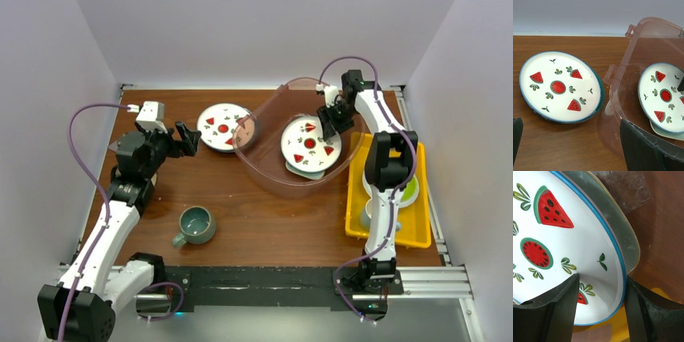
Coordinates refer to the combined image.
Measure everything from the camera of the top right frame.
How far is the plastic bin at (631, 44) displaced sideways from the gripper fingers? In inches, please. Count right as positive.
5.0
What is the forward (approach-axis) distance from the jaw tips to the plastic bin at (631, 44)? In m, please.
0.272
